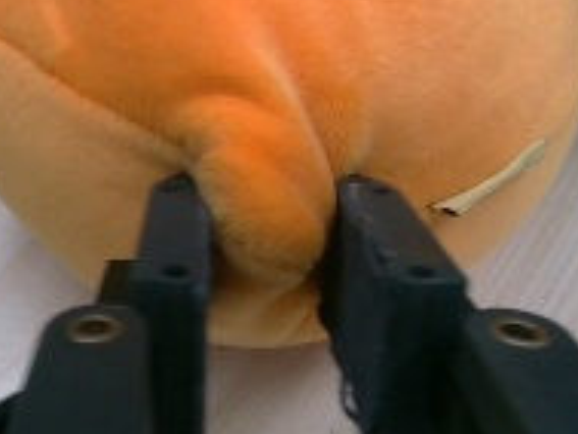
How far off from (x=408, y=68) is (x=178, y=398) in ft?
0.190

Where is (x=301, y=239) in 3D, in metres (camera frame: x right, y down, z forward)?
(0.001, 0.003, 0.094)

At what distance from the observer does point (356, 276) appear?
8.7 cm

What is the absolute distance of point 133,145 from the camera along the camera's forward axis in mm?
96

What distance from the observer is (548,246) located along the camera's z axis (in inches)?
7.39

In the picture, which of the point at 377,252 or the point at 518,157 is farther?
the point at 518,157

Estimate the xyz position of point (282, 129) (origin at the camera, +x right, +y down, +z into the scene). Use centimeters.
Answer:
(-0.1, -1.2, 9.3)

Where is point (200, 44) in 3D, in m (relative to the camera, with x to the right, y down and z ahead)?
(-0.012, -0.024, 0.090)

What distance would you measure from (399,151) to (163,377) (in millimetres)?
52

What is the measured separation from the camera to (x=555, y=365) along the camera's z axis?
0.229 ft

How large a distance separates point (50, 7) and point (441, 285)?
6.8 centimetres

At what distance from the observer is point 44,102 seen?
0.317 ft

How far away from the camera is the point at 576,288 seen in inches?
7.12

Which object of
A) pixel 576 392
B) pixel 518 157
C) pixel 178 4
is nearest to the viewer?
pixel 576 392

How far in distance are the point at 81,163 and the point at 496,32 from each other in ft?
0.224

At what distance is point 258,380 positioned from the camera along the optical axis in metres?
0.156

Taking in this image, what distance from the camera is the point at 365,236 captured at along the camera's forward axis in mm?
86

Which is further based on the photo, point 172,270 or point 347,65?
point 347,65

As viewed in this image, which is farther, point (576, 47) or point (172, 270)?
point (576, 47)

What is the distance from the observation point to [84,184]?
0.103 meters

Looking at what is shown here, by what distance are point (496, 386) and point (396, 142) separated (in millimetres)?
46

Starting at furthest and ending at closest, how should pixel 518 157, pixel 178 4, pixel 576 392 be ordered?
pixel 518 157 > pixel 178 4 > pixel 576 392
